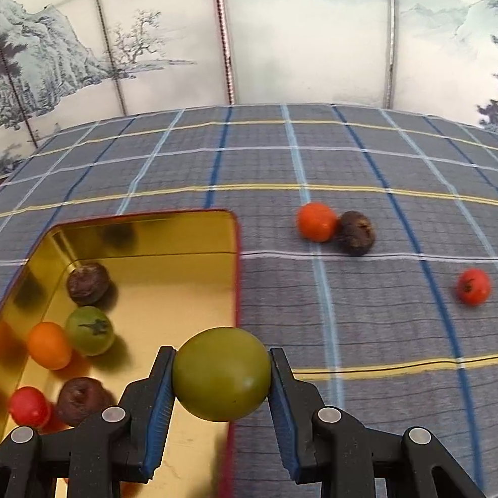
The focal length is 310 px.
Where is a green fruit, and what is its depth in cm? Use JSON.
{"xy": [222, 369], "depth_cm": 9.6}
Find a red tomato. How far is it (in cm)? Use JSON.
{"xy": [474, 287], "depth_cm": 18.7}
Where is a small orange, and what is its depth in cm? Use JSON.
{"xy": [48, 348], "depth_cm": 19.1}
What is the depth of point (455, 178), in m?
0.33
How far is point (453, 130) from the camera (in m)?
0.45
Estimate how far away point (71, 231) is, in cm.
25.6
